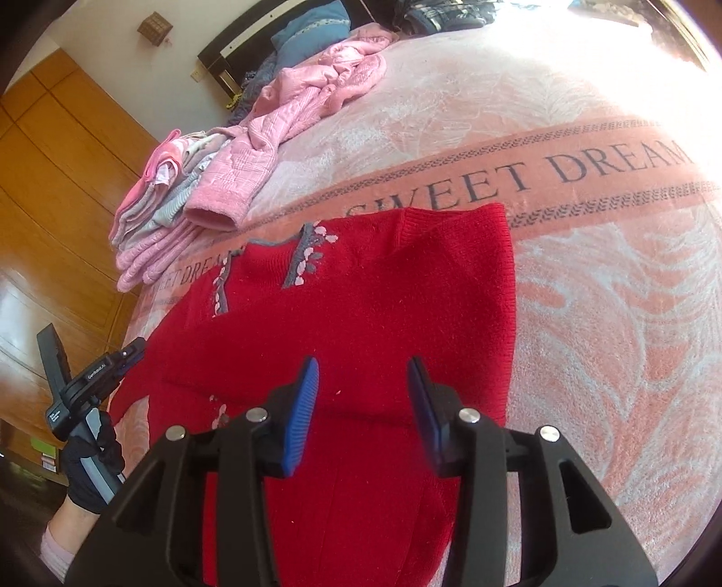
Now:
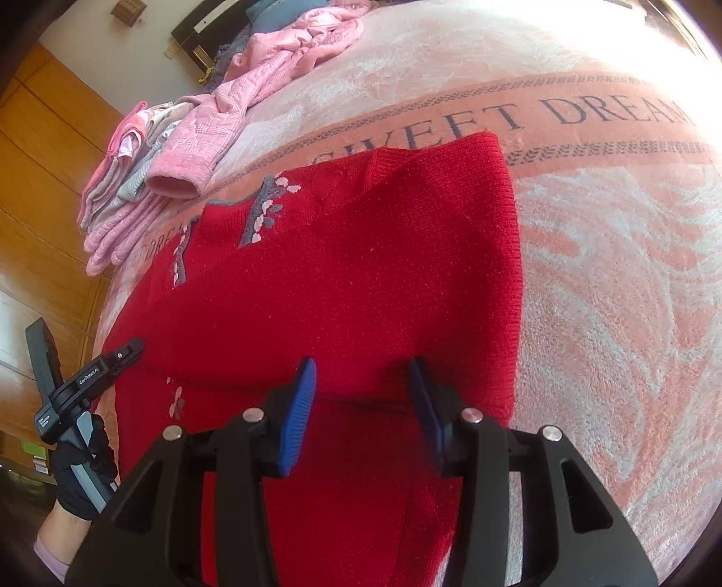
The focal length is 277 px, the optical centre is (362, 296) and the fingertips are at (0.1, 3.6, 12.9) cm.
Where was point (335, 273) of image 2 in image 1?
[370, 318]
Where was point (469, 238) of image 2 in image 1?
[476, 295]
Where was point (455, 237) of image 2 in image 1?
[465, 294]
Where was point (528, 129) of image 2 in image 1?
[533, 190]
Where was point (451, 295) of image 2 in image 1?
[460, 339]
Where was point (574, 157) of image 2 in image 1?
[570, 217]
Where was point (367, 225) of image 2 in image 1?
[396, 280]
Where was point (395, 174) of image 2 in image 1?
[420, 239]
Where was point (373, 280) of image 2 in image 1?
[401, 325]
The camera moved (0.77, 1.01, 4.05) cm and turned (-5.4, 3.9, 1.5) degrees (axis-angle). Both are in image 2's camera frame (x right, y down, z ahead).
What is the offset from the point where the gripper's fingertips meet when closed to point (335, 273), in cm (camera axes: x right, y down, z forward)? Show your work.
Match in image 1: (370, 318)
Lens distortion: small
Corrected for the turn = (370, 318) rotated by (5.4, -3.9, -1.5) degrees = (351, 292)
Parallax in y = 292 - 273 = 19 px
Pixels from centre = 292 - 296 = -4 px
Depth = (focal length · move down - pixels from centre · move ahead) / parallax = (277 · 1.01 - (-4) · 4.05) / 19 = (279.77 - (-16.2)) / 19 = 295.97 / 19 = 15.6 cm
Right of the camera = (x - centre x) · depth / focal length = (335 - 362) · 15.6 / 277 = -1.5 cm
Down from the camera = (y - centre y) · depth / focal length = (273 - 296) · 15.6 / 277 = -1.3 cm
Offset = (right, down, depth) - fingertips = (-1.5, -1.3, 15.6) - (0.1, 3.6, 12.9) = (-1.6, -4.9, 2.7) cm
If I closed now, would that point be between the fingertips? no
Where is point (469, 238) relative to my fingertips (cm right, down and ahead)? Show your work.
Match in image 1: (476, 295)
Lens distortion: too large to triangulate
Depth ≈ 12.0 cm
Right of the camera ≈ 4.9 cm
Down from the camera ≈ -2.7 cm
Offset = (right, down, depth) - fingertips = (4.9, -2.7, 12.0) - (0.1, 3.6, 12.9) = (4.8, -6.3, -0.9) cm
If I closed now, would that point be between the fingertips? no
